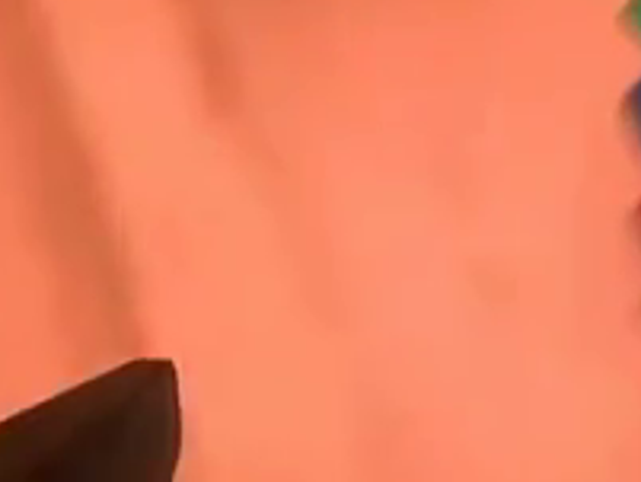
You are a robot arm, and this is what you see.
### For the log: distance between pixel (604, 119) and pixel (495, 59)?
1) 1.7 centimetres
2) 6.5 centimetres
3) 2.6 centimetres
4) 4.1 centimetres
4) 4.1 centimetres

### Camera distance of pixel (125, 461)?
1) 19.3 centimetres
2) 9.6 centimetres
2) 9.6 centimetres

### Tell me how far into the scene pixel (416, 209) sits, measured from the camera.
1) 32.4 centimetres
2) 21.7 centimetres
1) 32.4 centimetres

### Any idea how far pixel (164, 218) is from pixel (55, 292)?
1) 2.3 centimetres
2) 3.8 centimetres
2) 3.8 centimetres

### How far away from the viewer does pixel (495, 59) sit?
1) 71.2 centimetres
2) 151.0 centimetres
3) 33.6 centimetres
3) 33.6 centimetres

